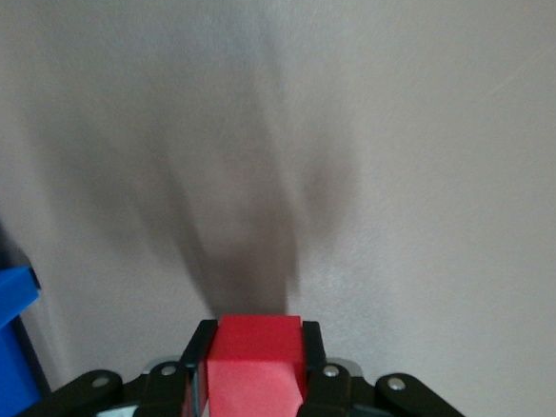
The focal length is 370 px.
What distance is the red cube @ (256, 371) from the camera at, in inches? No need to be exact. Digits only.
5

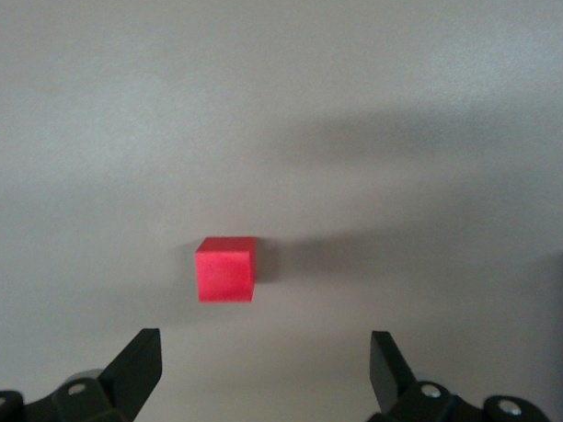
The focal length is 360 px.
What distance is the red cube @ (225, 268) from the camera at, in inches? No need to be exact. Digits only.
8

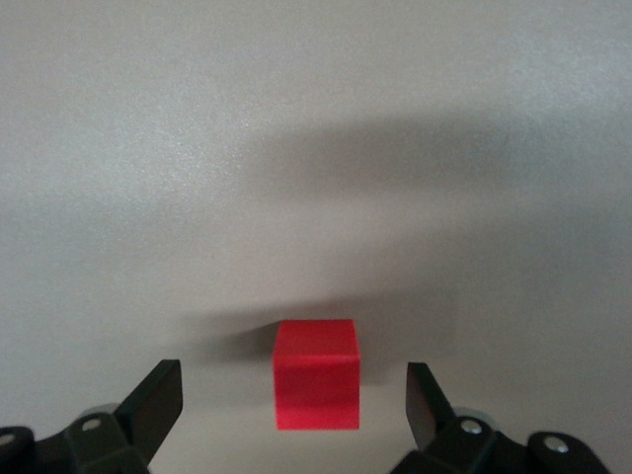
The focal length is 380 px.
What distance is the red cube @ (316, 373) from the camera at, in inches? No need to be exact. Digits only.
6

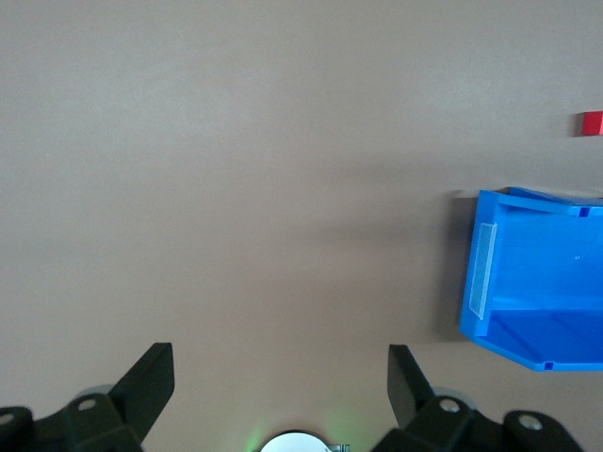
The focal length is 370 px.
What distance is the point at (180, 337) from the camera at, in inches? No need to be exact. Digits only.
25

